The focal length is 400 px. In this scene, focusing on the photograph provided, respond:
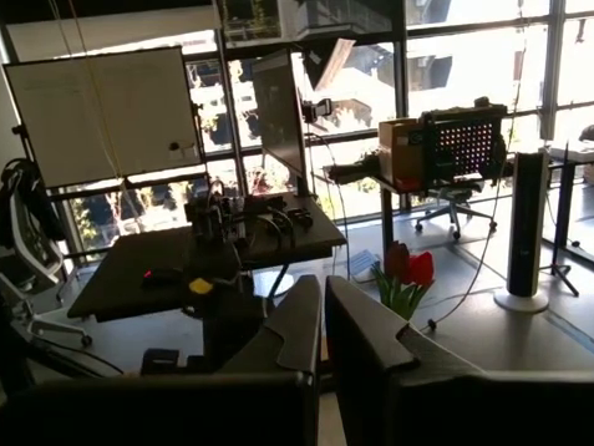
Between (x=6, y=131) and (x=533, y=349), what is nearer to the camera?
(x=533, y=349)

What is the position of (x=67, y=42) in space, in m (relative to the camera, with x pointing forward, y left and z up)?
(3.149, 1.825, 1.431)

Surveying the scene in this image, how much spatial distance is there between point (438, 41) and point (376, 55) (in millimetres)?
620

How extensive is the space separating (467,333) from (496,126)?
46.71 inches

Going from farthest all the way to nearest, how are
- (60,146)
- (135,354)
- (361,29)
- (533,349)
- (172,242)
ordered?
(361,29), (60,146), (135,354), (533,349), (172,242)

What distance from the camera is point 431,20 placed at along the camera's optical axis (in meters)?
3.614

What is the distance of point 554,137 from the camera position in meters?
4.120

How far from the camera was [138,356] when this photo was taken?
7.721 feet

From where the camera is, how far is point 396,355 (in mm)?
64

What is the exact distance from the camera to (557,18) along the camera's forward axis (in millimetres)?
3778

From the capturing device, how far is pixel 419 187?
2.356 metres

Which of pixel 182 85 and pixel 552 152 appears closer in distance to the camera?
pixel 552 152

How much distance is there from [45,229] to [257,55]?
2181 millimetres

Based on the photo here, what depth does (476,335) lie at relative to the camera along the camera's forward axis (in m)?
2.244

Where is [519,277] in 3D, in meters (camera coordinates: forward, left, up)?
(2.481, -1.365, -0.332)

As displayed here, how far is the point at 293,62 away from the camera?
1032 mm

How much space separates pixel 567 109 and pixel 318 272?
10.301ft

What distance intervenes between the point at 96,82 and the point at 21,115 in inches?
23.26

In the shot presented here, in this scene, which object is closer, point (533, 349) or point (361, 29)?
point (533, 349)

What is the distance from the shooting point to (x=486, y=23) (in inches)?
145.13

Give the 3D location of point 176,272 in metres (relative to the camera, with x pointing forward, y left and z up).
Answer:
(1.186, 0.358, -0.146)

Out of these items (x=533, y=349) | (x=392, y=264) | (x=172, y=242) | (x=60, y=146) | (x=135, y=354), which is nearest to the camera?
(x=392, y=264)

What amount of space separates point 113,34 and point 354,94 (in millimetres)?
2075
